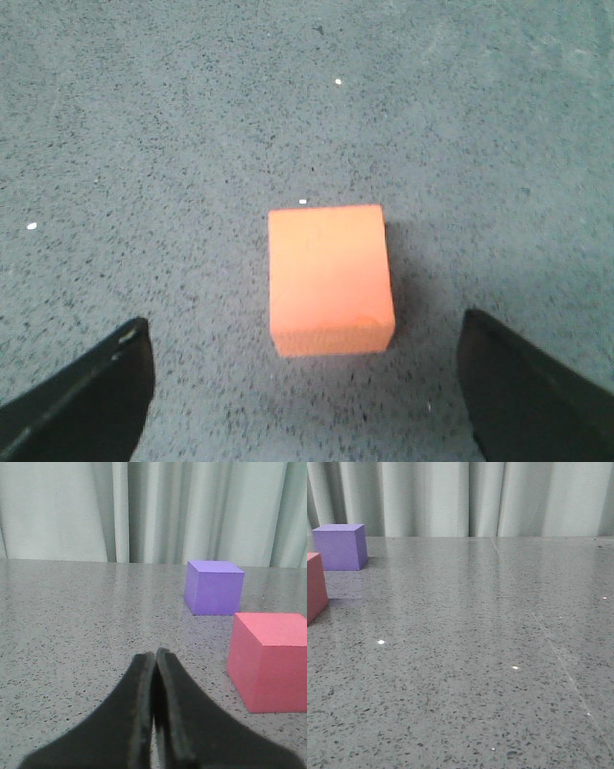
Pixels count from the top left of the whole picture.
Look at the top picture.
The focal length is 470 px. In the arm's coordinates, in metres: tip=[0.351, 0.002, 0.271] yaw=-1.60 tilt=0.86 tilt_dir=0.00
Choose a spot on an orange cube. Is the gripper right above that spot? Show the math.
Orange cube: at (331, 279)
Going straight down, the gripper lands at: (328, 422)
Offset right in the picture ≈ 0.005 m
Offset up in the picture ≈ 0.056 m
Picture right, in the arm's axes = (cos(yaw), sin(yaw)) = (cos(-1.60), sin(-1.60)) = (-0.029, -1.000)
Picture up, in the arm's axes = (-sin(yaw), cos(yaw)) = (1.000, -0.029)
Move = offset right * picture right + offset up * picture up = 0.005 * (-0.029, -1.000) + 0.056 * (1.000, -0.029) = (0.056, -0.007) m
Goal = tip + move = (0.351, 0.002) + (0.056, -0.007) = (0.407, -0.005) m
Length of the move = sqrt(0.056^2 + (-0.007)^2) = 0.056 m
Lined up (within 0.02 m)? 0.056 >= 0.02, so no
